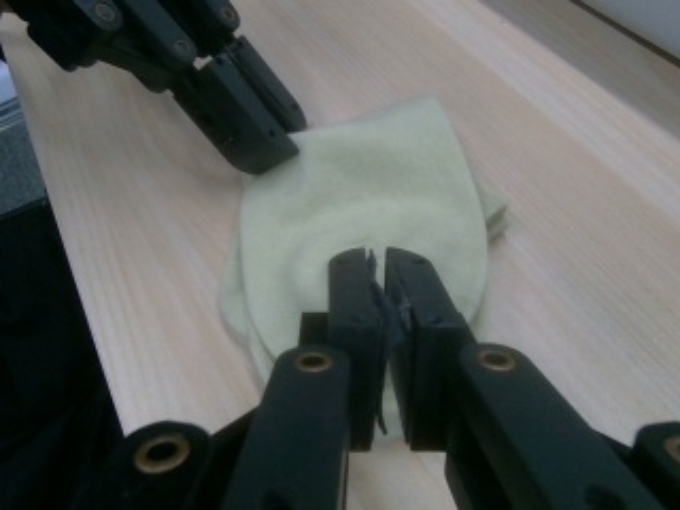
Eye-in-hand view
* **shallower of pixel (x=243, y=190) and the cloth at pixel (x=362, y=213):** the cloth at pixel (x=362, y=213)
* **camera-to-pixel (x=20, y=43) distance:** 24.4 cm
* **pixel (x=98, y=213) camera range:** 18.3 cm
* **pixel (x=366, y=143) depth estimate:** 15.8 cm
